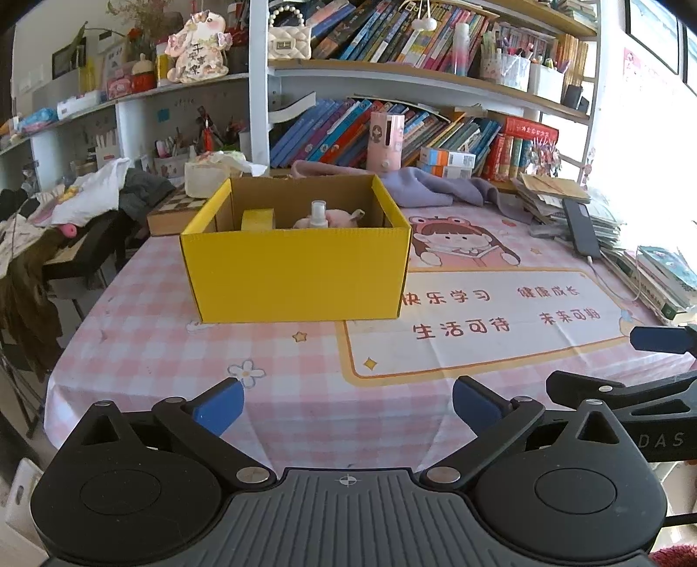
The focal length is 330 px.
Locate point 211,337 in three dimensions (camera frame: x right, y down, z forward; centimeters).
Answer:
(-15.7, 4.1, 34.7)

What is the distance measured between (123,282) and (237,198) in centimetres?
23.1

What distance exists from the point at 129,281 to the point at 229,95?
0.712 metres

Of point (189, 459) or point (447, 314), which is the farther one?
point (447, 314)

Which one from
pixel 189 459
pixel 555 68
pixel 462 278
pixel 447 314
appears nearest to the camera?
pixel 189 459

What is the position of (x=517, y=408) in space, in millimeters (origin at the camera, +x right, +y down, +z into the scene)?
(52, 33, 86)

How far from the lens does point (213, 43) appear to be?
1.675 feet

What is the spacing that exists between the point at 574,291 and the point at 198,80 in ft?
2.894

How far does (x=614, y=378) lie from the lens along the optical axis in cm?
33.1

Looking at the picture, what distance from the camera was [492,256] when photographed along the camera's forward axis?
1.775 feet

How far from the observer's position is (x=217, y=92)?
0.796 m

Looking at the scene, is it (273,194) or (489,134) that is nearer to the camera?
(273,194)

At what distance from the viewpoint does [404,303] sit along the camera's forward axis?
0.414 m

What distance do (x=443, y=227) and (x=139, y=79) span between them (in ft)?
2.771

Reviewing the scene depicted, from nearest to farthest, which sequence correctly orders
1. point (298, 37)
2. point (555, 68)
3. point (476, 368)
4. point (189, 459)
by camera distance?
point (189, 459), point (476, 368), point (298, 37), point (555, 68)

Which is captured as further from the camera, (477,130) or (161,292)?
(477,130)

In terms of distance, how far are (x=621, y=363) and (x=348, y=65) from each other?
79.2 centimetres

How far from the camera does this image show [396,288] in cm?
36.2

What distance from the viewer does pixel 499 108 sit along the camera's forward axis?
2.843 feet

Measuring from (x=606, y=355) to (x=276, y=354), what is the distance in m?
0.434

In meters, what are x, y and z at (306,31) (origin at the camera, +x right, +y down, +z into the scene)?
(-0.097, -0.603, 0.536)

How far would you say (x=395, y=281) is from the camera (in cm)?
35.5

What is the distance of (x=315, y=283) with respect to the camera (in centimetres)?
34.4
